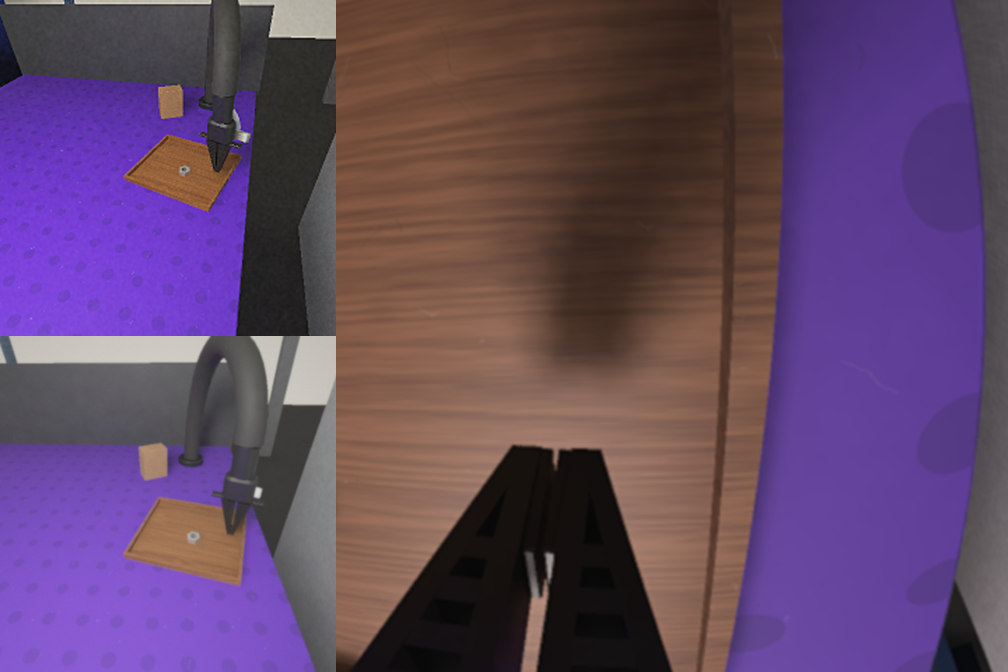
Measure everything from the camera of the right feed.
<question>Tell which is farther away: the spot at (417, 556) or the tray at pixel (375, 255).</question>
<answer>spot at (417, 556)</answer>
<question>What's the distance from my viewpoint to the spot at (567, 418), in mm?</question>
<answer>98</answer>
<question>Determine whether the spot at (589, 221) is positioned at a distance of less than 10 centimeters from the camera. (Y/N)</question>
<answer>Y</answer>
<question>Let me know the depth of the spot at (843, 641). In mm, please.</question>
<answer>149</answer>
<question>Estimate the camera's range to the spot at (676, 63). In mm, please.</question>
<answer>70</answer>
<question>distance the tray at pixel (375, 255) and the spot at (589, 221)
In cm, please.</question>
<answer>3.6</answer>
